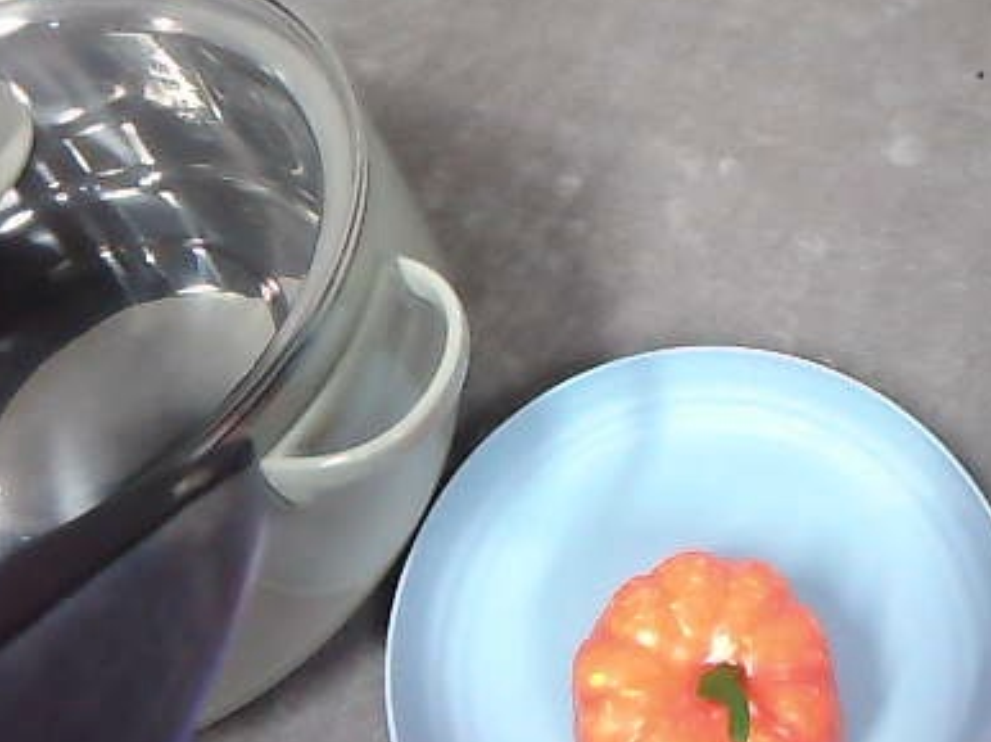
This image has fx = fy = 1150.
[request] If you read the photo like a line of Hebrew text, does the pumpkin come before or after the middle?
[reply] Before
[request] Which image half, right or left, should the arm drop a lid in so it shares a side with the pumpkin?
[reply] Right
